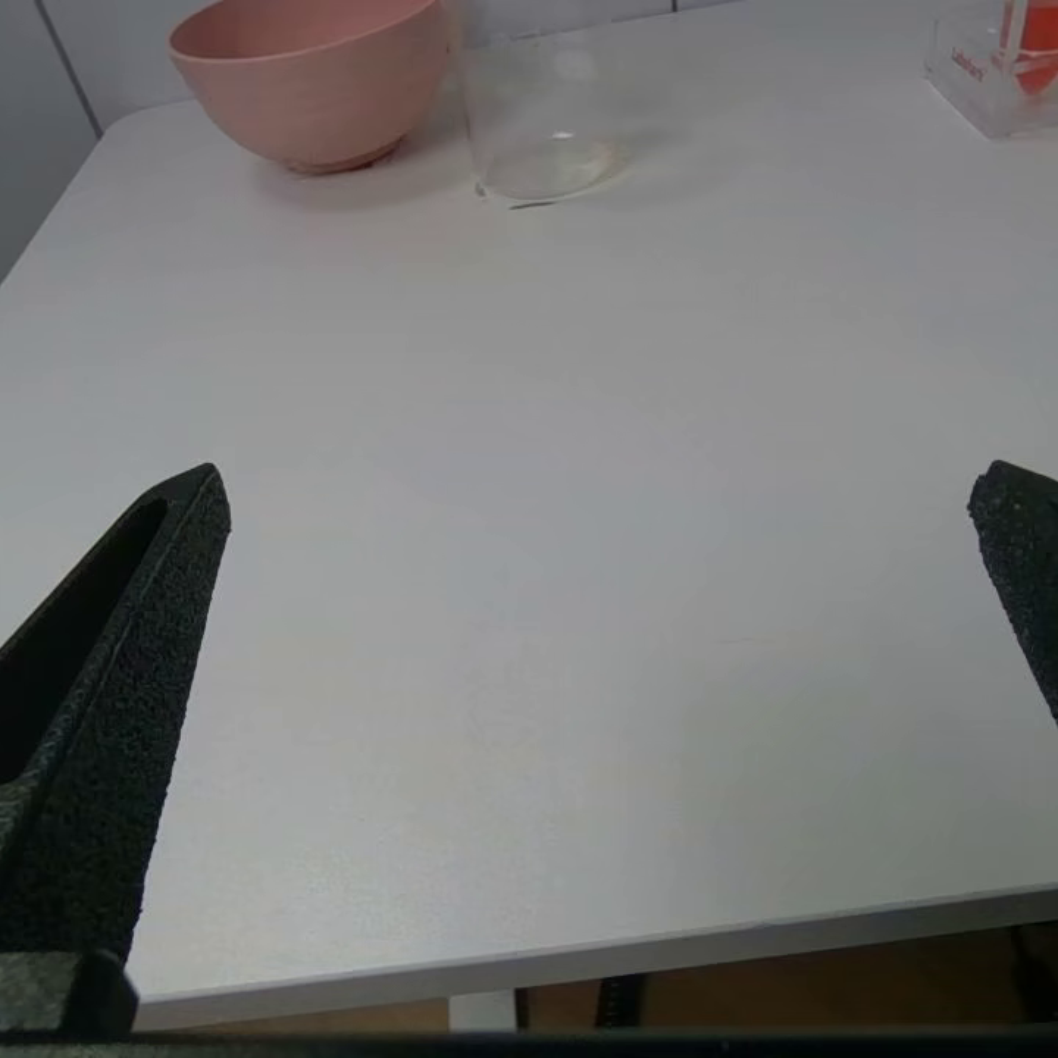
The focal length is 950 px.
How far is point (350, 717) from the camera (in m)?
0.26
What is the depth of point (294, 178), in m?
0.51
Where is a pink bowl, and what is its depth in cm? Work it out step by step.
Position in the image: (309, 71)
Endpoints: (190, 86), (438, 86)
Size in pixels = 438 - 190 = 248 px
Actual size ≈ 12.4 cm
Depth = focal length · actual size / size in pixels = 950 · 12.4 / 248 = 47.5 cm
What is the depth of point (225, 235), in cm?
47.4
